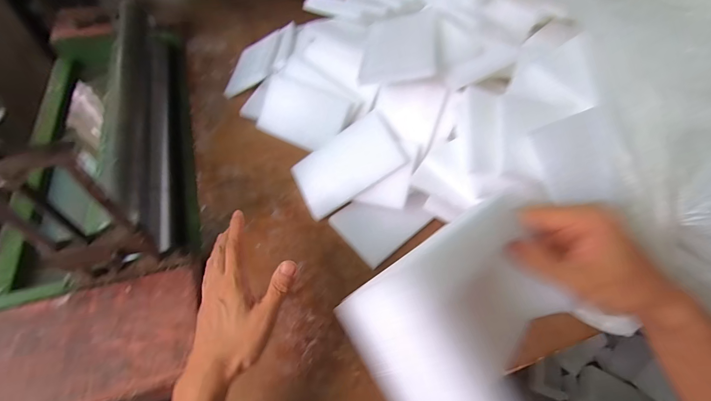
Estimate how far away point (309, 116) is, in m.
0.608
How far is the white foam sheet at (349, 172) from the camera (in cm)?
52.8
